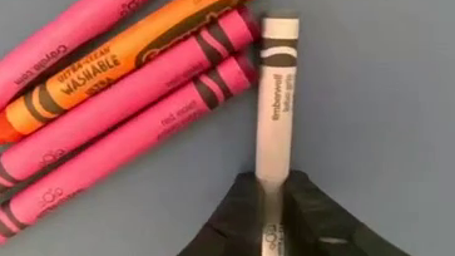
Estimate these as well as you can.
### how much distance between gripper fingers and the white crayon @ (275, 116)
2.4 centimeters.

